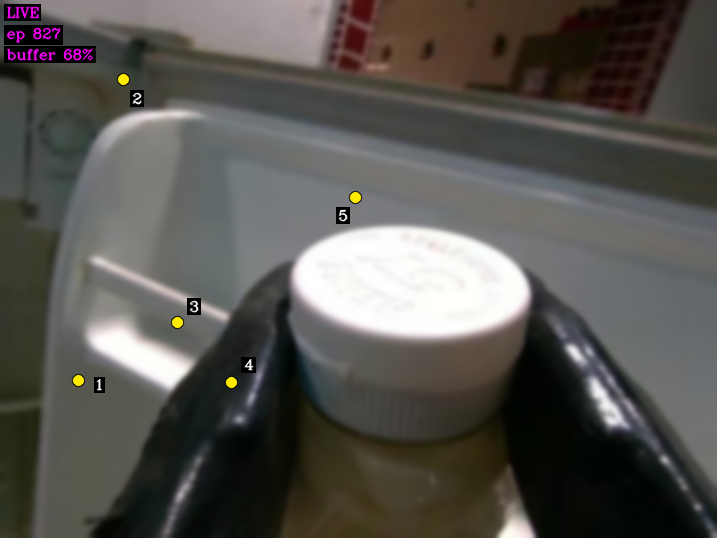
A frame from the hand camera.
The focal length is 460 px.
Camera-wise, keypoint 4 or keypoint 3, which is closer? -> Keypoint 4
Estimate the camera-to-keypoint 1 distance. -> ~9.7 inches
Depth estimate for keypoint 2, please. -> ~12.5 inches
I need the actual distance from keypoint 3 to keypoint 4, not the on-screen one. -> ~6.9 inches
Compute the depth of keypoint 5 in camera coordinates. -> ~9.1 inches
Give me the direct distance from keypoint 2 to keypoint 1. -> ~8.2 inches
